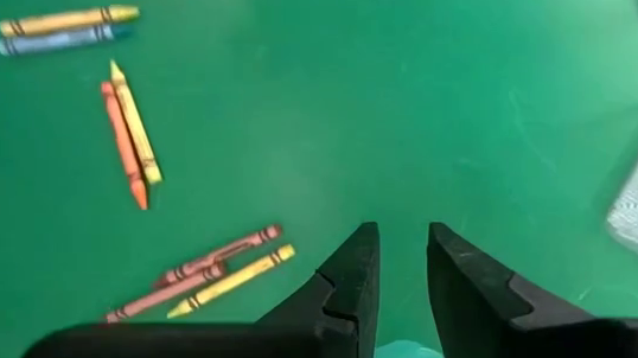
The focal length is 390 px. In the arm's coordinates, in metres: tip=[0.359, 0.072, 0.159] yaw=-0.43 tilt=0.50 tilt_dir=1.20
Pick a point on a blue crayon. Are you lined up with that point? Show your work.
Blue crayon: at (18, 45)
Where the gripper would land: (396, 237)
Error right in the image: about -0.268 m
Error up in the image: about 0.133 m
Image right, in the arm's axes = (cos(yaw), sin(yaw)) = (cos(-0.43), sin(-0.43)) = (0.909, -0.417)
Image up, in the arm's axes = (-sin(yaw), cos(yaw)) = (0.417, 0.909)
Move = error right * image right + error up * image up = -0.268 * (0.909, -0.417) + 0.133 * (0.417, 0.909) = (-0.188, 0.233) m
Goal = tip + move = (0.359, 0.072) + (-0.188, 0.233) = (0.171, 0.305) m
Length of the move = sqrt((-0.188)^2 + 0.233^2) = 0.299 m
Lined up (within 0.02 m)? 0.299 >= 0.02, so no
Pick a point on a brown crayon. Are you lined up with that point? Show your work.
Brown crayon: at (214, 272)
Where the gripper would land: (396, 237)
Error right in the image: about -0.120 m
Error up in the image: about -0.023 m
Image right, in the arm's axes = (cos(yaw), sin(yaw)) = (cos(-0.43), sin(-0.43)) = (0.909, -0.417)
Image up, in the arm's axes = (-sin(yaw), cos(yaw)) = (0.417, 0.909)
Move = error right * image right + error up * image up = -0.120 * (0.909, -0.417) + (-0.023) * (0.417, 0.909) = (-0.119, 0.029) m
Goal = tip + move = (0.359, 0.072) + (-0.119, 0.029) = (0.240, 0.101) m
Length of the move = sqrt((-0.119)^2 + 0.029^2) = 0.122 m
Lined up (within 0.02 m)? 0.122 >= 0.02, so no
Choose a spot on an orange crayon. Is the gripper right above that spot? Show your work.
Orange crayon: at (132, 170)
Where the gripper would land: (396, 237)
Error right in the image: about -0.180 m
Error up in the image: about 0.044 m
Image right, in the arm's axes = (cos(yaw), sin(yaw)) = (cos(-0.43), sin(-0.43)) = (0.909, -0.417)
Image up, in the arm's axes = (-sin(yaw), cos(yaw)) = (0.417, 0.909)
Move = error right * image right + error up * image up = -0.180 * (0.909, -0.417) + 0.044 * (0.417, 0.909) = (-0.145, 0.115) m
Goal = tip + move = (0.359, 0.072) + (-0.145, 0.115) = (0.214, 0.187) m
Length of the move = sqrt((-0.145)^2 + 0.115^2) = 0.185 m
Lined up (within 0.02 m)? 0.185 >= 0.02, so no
